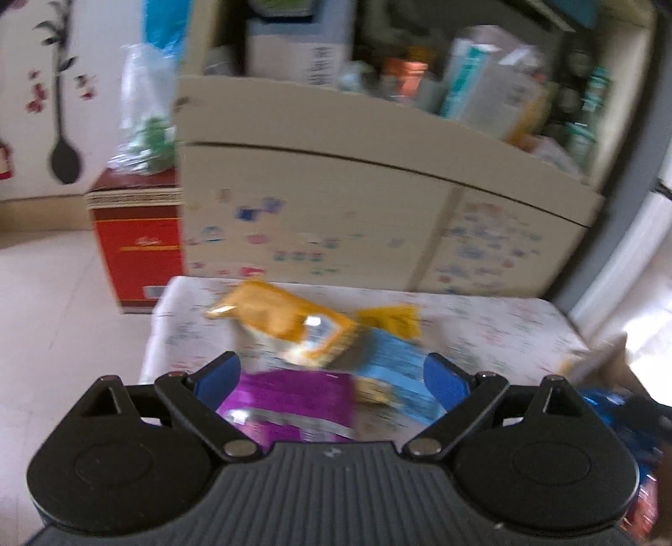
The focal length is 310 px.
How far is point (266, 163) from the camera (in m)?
0.25
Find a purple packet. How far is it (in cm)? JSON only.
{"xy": [278, 404], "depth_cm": 19.7}
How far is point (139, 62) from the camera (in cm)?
33.8
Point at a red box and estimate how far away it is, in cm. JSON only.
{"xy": [134, 209], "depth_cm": 42.3}
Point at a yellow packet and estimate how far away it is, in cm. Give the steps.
Position in the image: (304, 332)
Endpoints: (222, 298), (343, 350)
Size in the image = √((343 − 222)² + (350 − 298)²) = 132 px
True size ≈ 11.5 cm
Depth = focal length × true size / size in the image = 310 × 11.5 / 132 = 27.0 cm
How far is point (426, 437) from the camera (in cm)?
6.3
